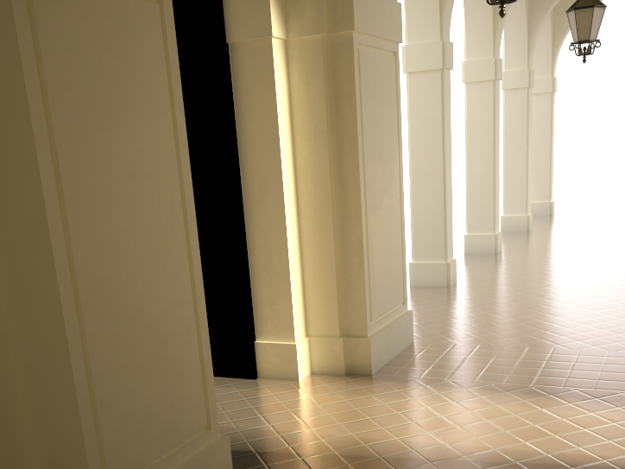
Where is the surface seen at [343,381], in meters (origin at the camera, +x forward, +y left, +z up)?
(8.19, -0.34, -1.60)

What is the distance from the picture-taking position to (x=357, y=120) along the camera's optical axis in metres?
8.13

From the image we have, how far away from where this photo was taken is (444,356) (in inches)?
351

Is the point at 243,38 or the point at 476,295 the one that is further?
the point at 476,295

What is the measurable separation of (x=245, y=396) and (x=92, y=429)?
364 cm

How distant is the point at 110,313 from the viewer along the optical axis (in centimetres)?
455

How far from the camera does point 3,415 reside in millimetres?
4321

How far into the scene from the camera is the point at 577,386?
7.48 m

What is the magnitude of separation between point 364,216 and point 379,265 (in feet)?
2.29

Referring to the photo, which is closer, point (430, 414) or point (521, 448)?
point (521, 448)

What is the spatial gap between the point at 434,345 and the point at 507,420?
277 centimetres

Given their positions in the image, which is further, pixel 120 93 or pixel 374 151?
pixel 374 151

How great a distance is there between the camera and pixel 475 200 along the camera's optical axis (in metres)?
16.8

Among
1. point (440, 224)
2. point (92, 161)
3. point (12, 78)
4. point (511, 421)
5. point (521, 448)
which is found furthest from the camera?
point (440, 224)

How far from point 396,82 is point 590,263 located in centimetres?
729

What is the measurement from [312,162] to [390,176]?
118 cm

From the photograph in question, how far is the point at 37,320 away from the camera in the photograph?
14.1 feet

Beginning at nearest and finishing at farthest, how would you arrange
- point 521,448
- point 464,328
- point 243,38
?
point 521,448 → point 243,38 → point 464,328

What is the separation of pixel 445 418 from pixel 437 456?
89cm

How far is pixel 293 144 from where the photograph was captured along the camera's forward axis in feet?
27.4

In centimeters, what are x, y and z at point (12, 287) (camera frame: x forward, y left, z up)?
(434, 172, -30)

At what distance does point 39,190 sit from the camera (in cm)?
414

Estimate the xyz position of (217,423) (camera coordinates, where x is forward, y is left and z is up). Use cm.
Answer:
(556, 72, -141)
